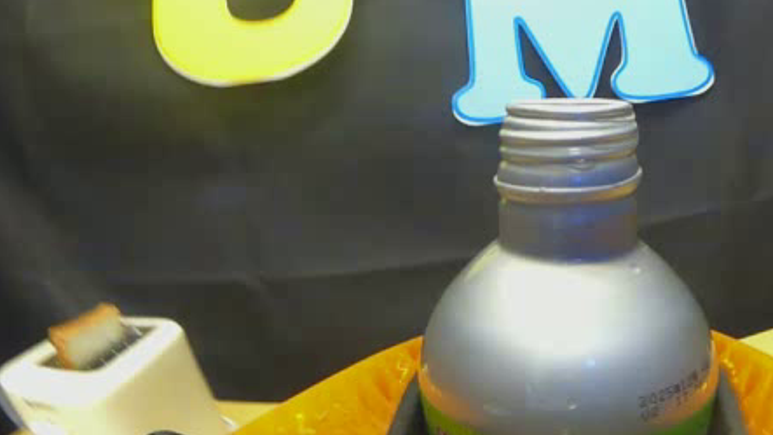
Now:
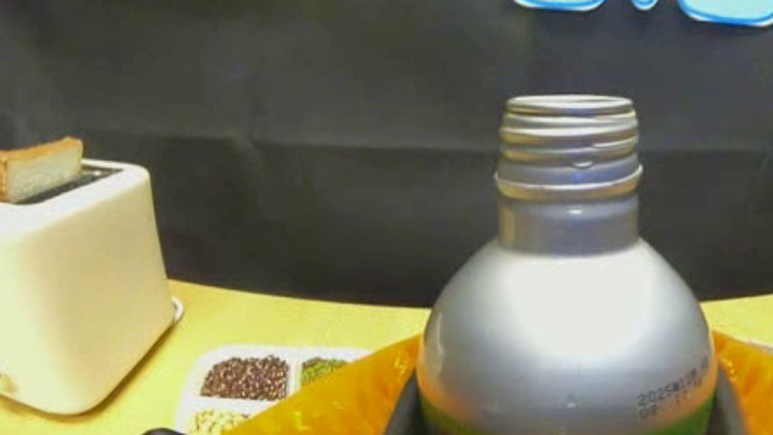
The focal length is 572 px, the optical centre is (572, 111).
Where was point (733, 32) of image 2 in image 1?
[672, 106]
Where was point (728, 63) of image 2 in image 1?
[672, 136]
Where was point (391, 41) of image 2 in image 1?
[362, 174]
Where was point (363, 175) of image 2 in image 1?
[367, 294]
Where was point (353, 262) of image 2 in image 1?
hidden
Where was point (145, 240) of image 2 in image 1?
[193, 380]
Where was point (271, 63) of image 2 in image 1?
[261, 209]
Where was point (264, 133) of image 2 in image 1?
[271, 270]
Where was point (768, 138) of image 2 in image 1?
[725, 197]
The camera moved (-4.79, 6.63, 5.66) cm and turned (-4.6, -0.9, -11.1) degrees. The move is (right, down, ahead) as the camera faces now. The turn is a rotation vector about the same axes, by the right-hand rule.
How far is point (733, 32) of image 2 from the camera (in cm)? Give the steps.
In image 1: (672, 106)
Lens distortion: too large to triangulate
Depth by eye ≈ 62.3 cm
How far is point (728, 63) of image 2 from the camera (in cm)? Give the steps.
In image 1: (672, 136)
Lens distortion: too large to triangulate
Depth by eye ≈ 62.2 cm
